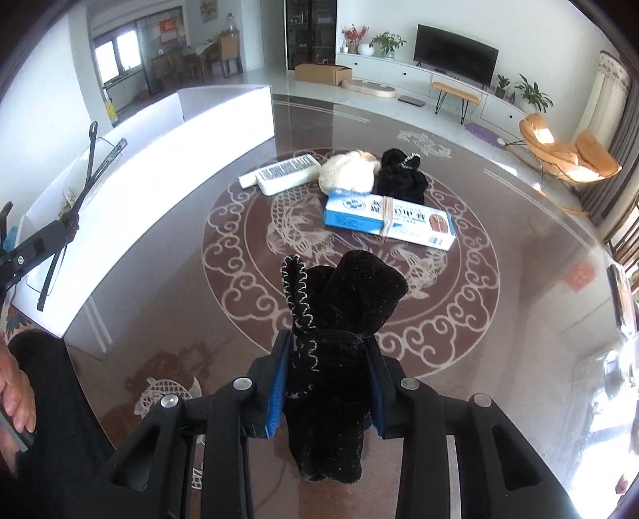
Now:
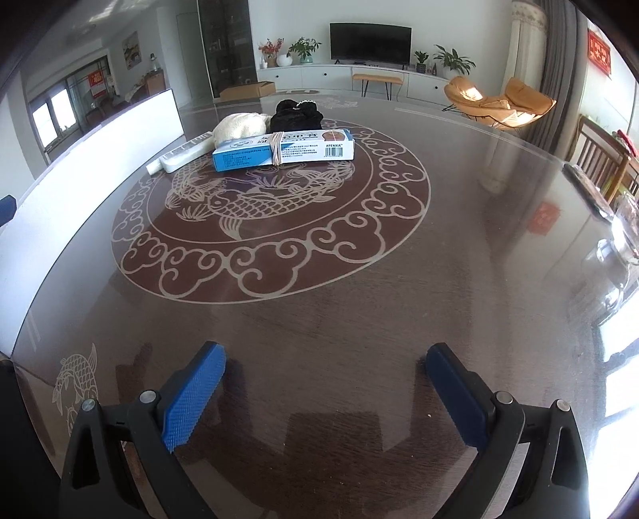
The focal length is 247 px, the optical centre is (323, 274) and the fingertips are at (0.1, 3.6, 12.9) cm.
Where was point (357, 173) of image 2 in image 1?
[448, 268]
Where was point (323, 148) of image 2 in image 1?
[427, 236]
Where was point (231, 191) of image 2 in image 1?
[339, 256]
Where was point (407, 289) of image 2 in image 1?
[458, 393]
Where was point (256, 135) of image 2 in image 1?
[367, 193]
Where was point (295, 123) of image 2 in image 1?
[405, 190]
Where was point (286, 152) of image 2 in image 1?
[395, 229]
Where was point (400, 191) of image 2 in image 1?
[476, 299]
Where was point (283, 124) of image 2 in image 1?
[394, 189]
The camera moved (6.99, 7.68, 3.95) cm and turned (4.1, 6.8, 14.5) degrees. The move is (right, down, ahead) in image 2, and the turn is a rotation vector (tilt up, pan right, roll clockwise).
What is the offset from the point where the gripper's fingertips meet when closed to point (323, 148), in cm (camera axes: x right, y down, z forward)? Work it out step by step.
In image 1: (427, 236)
Lens distortion: too large to triangulate
Depth by eye ≈ 21.7 cm
Right of the camera ≈ 0.0 cm
Down from the camera ≈ -12.3 cm
Offset = (right, down, depth) − fingertips = (0.0, -12.3, 21.7) − (0.1, 3.6, 12.9) = (-0.1, -15.9, 8.8) cm
If I closed now, would that point be between the fingertips? no
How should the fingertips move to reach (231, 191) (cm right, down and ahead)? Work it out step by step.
In image 1: (339, 256)
Lens distortion: too large to triangulate
Depth by eye ≈ 20.9 cm
Right of the camera ≈ -8.6 cm
Down from the camera ≈ -7.7 cm
Offset = (right, down, depth) − fingertips = (-8.6, -7.7, 20.9) − (0.1, 3.6, 12.9) = (-8.7, -11.3, 8.0) cm
If I closed now, would that point be between the fingertips? no
